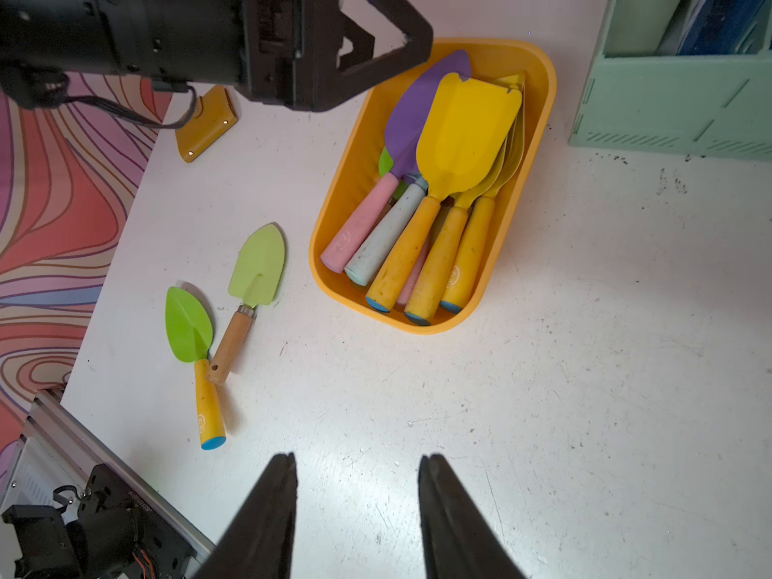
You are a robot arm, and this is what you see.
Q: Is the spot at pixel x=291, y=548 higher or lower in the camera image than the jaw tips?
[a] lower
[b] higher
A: [a] lower
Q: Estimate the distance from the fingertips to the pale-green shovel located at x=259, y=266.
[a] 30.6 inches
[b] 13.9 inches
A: [b] 13.9 inches
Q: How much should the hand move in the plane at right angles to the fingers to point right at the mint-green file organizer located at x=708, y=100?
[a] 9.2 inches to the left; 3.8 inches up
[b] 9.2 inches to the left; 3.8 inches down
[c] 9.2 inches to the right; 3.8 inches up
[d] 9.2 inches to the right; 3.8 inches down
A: [c] 9.2 inches to the right; 3.8 inches up
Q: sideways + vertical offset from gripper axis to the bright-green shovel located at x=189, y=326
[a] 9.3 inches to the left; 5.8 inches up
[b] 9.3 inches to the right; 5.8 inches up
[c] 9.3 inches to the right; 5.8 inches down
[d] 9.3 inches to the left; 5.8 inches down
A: [d] 9.3 inches to the left; 5.8 inches down
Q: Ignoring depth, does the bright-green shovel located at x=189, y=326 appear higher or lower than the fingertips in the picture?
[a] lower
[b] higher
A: [b] higher
